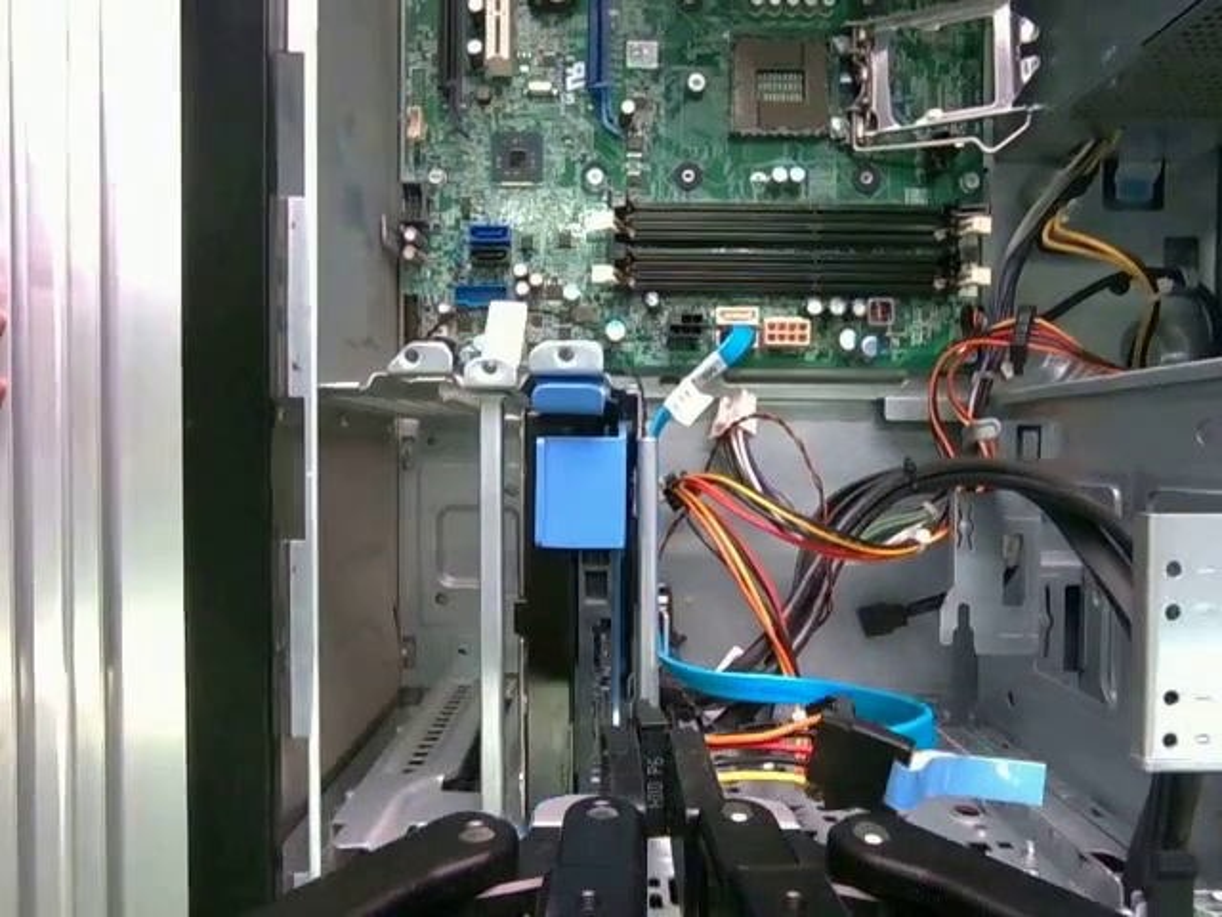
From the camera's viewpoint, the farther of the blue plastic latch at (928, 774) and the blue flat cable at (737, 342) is the blue flat cable.
